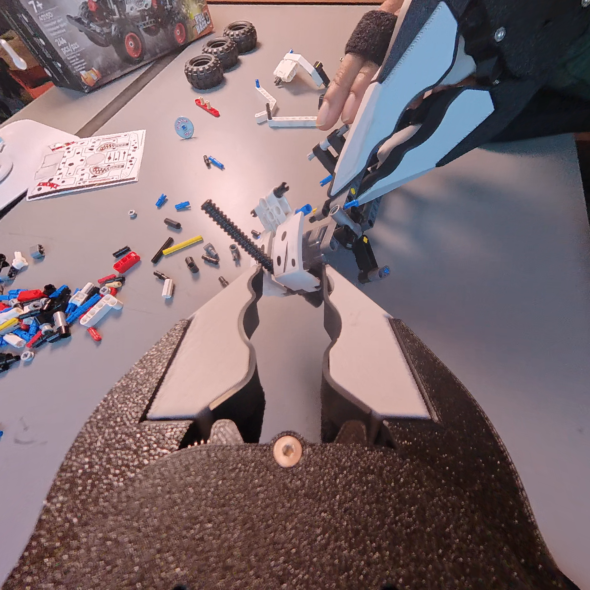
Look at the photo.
distance from camera to point (564, 484)	14.2 centimetres.
measured depth of point (143, 78)	41.3 centimetres.
point (426, 388) to point (20, 199) straight line	45.7 centimetres.
estimated 3D distance, point (564, 484) to point (379, 237)	19.9 centimetres.
